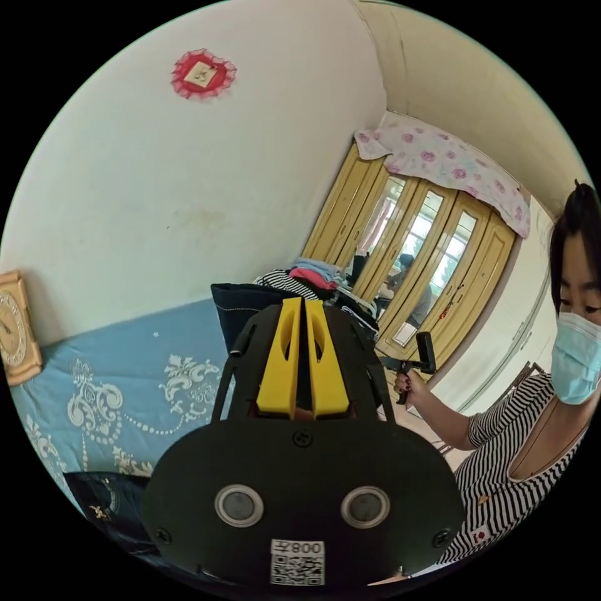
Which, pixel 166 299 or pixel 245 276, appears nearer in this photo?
pixel 166 299

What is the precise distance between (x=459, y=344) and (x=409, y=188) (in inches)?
54.67

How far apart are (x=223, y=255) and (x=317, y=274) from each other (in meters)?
0.62

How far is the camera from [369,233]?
1.31 metres

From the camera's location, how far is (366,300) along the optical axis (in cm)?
145.6

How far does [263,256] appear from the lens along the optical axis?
3.847 ft

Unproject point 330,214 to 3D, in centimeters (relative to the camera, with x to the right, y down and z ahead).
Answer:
(22.4, -77.3, 138.1)

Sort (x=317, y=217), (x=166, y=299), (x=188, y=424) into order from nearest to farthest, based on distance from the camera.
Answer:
(x=188, y=424) < (x=166, y=299) < (x=317, y=217)

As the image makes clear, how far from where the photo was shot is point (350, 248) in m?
1.41

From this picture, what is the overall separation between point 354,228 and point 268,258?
0.74 meters

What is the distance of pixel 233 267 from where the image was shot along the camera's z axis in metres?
0.98

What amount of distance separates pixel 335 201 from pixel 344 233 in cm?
29.2

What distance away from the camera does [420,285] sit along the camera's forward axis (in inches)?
48.76

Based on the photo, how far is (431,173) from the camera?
34.81 inches

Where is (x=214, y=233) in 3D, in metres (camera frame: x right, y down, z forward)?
(-0.435, -0.349, 0.752)

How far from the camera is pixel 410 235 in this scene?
1.18m

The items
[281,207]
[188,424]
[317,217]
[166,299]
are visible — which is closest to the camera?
[188,424]

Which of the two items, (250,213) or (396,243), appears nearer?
(250,213)

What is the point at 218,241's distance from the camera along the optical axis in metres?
0.80

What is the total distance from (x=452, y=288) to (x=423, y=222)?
56.8 centimetres

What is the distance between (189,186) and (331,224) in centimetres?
114.8

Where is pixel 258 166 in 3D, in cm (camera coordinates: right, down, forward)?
(-22.8, -70.1, 71.1)

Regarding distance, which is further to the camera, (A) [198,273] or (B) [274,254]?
(B) [274,254]
